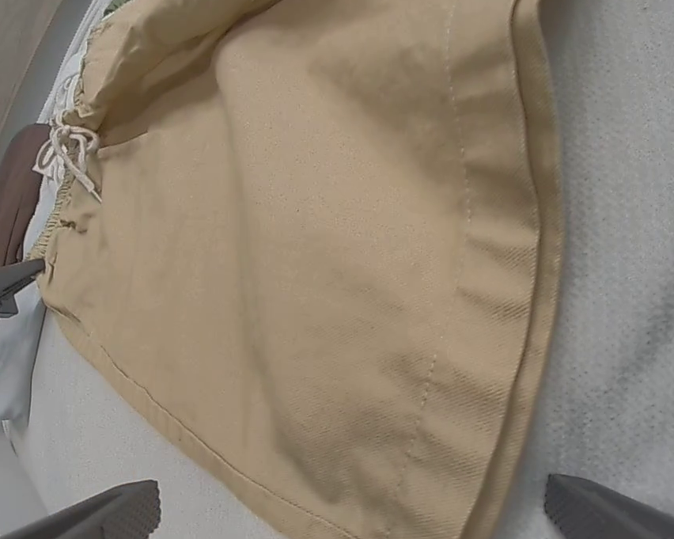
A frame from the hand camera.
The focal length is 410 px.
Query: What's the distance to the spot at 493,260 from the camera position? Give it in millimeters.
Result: 86 millimeters, roughly.
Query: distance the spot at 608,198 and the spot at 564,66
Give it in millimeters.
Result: Just about 37 millimeters.
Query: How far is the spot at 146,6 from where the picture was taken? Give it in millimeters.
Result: Around 208 millimeters.
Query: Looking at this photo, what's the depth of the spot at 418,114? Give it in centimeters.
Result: The depth is 10.5 centimeters.
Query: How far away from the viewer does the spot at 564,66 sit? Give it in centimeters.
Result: Looks like 8.6 centimeters.
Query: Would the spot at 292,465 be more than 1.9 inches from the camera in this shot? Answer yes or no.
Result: yes
